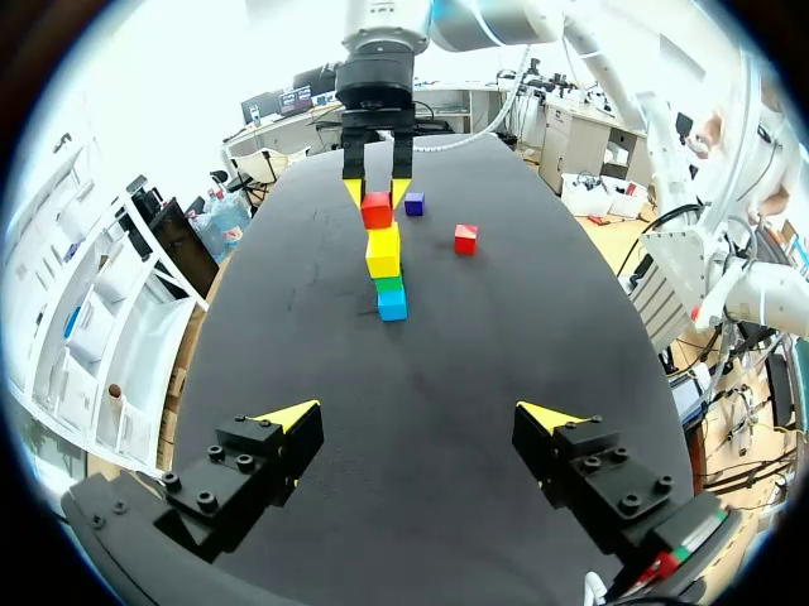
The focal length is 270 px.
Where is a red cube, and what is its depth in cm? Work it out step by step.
Location: (377, 211)
Endpoints: (360, 210), (392, 210)
Size in pixels = 392 - 360 = 32 px
Actual size: about 3.4 cm
Depth = focal length * actual size / size in pixels = 270 * 3.4 / 32 = 28.7 cm
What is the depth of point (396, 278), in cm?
28.8
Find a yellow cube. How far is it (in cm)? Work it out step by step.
Location: (383, 253)
Endpoints: (367, 250), (400, 250)
Size in pixels = 400 - 367 = 33 px
Actual size: about 3.4 cm
Depth = focal length * actual size / size in pixels = 270 * 3.4 / 33 = 27.8 cm
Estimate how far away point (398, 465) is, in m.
0.226
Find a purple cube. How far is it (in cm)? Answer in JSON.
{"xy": [413, 201], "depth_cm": 42.7}
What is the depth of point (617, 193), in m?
1.521
